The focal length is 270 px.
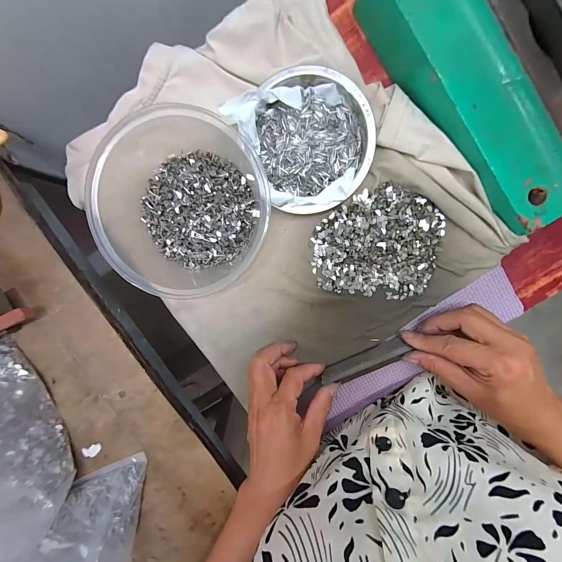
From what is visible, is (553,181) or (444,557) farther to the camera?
(553,181)

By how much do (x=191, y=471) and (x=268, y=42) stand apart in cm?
42.4

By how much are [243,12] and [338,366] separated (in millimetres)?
342

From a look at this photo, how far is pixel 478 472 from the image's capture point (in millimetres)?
177

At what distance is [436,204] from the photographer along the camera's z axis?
10.13 inches

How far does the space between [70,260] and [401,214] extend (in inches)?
12.76

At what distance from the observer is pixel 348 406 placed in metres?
0.301

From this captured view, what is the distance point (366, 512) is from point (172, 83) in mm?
383

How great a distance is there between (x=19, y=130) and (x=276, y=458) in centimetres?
43.3

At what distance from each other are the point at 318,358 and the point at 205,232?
0.173m

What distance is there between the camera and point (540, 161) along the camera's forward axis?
217mm

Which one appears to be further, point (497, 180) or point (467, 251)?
point (467, 251)

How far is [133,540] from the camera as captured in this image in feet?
0.945

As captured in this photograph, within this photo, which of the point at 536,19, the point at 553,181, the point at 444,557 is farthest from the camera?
the point at 553,181

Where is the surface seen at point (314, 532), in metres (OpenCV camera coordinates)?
(0.021, 0.157, 0.170)

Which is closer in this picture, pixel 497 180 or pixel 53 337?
pixel 497 180

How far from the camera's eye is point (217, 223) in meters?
0.254

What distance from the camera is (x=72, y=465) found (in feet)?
0.905

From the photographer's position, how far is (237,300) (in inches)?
11.21

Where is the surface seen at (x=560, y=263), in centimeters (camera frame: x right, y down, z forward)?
(29.0, -1.8, 28.3)

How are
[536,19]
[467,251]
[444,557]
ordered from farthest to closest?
[467,251] → [536,19] → [444,557]

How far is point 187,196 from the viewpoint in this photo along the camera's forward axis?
244mm

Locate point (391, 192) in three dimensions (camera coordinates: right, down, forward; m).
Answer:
(0.106, -0.085, 0.262)
